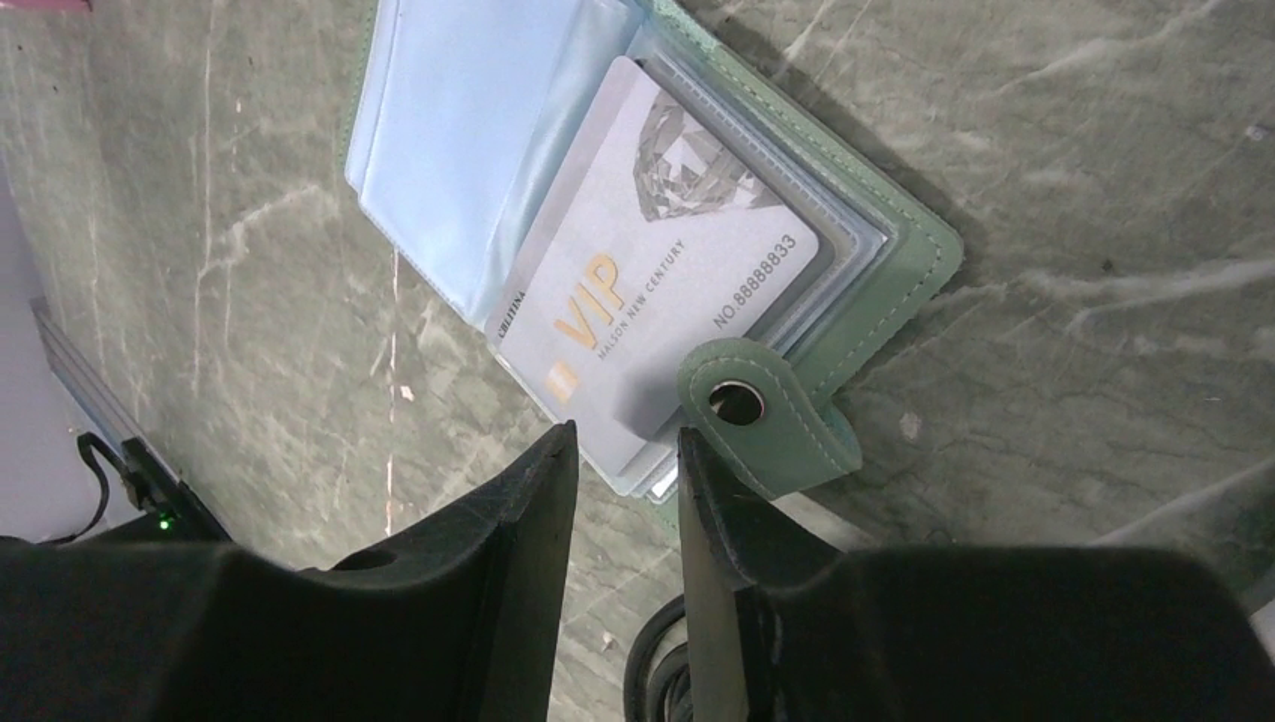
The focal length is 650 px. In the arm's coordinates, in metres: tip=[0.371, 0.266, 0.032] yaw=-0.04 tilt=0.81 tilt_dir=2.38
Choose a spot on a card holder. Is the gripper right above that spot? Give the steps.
Card holder: at (790, 447)
Where the gripper would land: (640, 430)
Error right in the image ≈ 0.038 m
Error up in the image ≈ 0.008 m, after correcting for the viewing angle (in raw pixels, the point is below the landing spot)
Image right, in the arm's axes = (cos(yaw), sin(yaw)) = (cos(-0.04), sin(-0.04)) = (0.999, -0.040)
Image up, in the arm's axes = (-sin(yaw), cos(yaw)) = (0.040, 0.999)
Move = error right * image right + error up * image up = 0.038 * (0.999, -0.040) + 0.008 * (0.040, 0.999) = (0.038, 0.006) m
New position = tip + move = (0.371, 0.266) + (0.038, 0.006) = (0.409, 0.272) m
Distance to move = sqrt(0.038^2 + 0.006^2) = 0.038 m
Lined up (within 0.02 m)? 0.038 >= 0.02, so no
